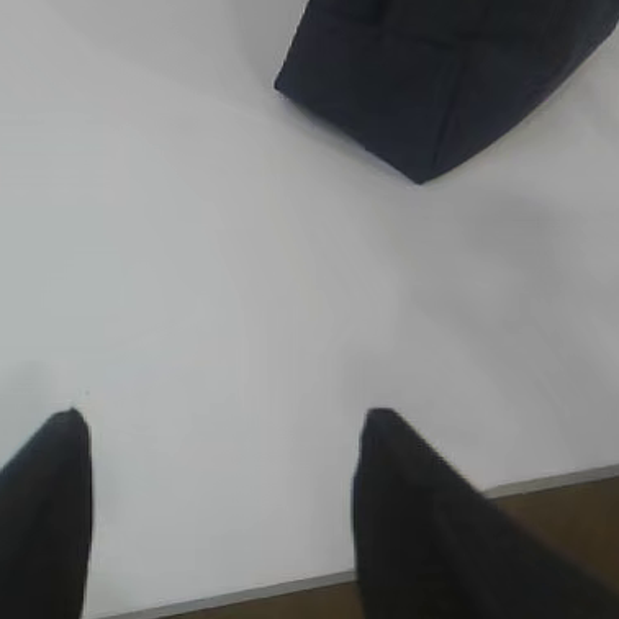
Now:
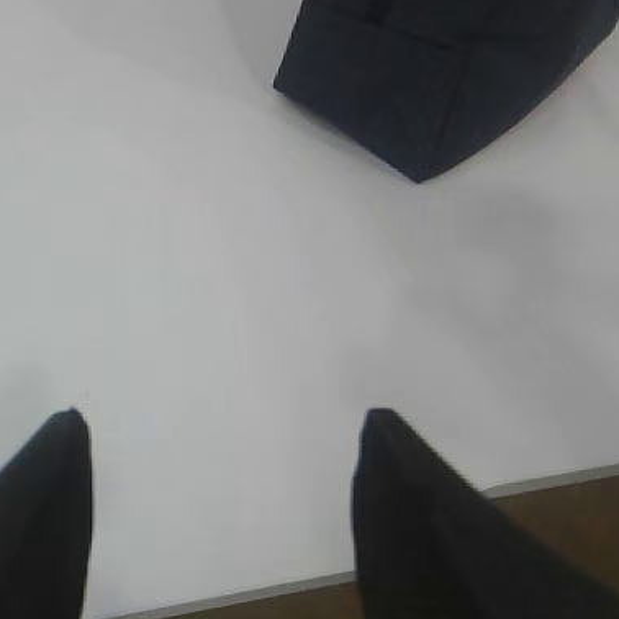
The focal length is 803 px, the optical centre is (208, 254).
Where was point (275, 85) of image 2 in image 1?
[277, 87]
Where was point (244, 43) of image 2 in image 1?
[245, 45]
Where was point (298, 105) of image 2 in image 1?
[300, 107]
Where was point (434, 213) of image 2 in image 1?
[435, 214]
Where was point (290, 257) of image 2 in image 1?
[291, 258]
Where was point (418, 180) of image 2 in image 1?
[419, 182]
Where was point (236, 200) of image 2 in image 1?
[237, 201]
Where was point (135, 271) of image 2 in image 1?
[136, 271]
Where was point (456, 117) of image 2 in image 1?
[456, 118]
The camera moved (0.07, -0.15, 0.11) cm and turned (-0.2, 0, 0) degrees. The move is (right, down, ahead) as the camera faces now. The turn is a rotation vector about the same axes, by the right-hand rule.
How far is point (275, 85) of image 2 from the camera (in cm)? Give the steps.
Match in image 1: (277, 87)
Lens distortion: small
Without the rotation = (277, 87) rotated by (0.2, 0, 0) degrees = (277, 84)
Shift in x = 277 - 275 = 2 px, too small to triangulate
Depth by eye ≈ 55.0 cm
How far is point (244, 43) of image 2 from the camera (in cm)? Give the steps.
Match in image 1: (245, 45)
Lens distortion: small
Without the rotation = (245, 45) rotated by (0.2, 0, 0) degrees = (245, 42)
Shift in x = 245 - 244 = 1 px, too small to triangulate
Depth by eye ≈ 59.7 cm
